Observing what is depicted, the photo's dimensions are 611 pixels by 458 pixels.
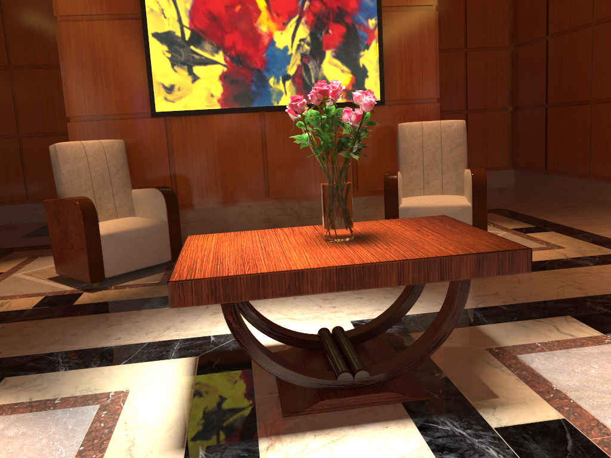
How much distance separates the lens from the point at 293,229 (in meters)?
2.27

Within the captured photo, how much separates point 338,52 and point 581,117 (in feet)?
9.96

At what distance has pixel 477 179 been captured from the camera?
3.81 metres

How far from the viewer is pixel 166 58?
171 inches

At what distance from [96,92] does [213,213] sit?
1.39m

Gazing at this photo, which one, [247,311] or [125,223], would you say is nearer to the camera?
[247,311]

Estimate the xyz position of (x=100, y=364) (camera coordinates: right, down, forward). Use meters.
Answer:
(-0.89, 0.68, 2.29)

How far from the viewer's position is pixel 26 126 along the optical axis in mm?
6361

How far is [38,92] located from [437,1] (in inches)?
184

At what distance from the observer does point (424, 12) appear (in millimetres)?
4636

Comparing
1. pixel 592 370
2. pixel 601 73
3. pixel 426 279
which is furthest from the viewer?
pixel 601 73

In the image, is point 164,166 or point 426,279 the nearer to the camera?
point 426,279

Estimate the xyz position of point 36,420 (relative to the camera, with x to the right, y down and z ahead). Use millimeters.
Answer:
(-949, 748, 1863)

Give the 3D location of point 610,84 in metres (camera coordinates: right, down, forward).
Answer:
(3.06, -1.24, 5.30)

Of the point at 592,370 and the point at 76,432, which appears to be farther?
the point at 592,370

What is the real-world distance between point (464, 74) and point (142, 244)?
5.09 metres

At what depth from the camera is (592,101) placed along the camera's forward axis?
18.4ft

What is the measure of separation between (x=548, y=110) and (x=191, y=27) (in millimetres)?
4381

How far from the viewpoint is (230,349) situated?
2.37 meters

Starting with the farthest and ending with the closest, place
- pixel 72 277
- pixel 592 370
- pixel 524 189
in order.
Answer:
pixel 524 189, pixel 72 277, pixel 592 370

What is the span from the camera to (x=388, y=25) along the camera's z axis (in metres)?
4.61

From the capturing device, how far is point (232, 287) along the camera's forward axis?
1.60 metres

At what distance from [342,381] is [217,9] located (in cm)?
345
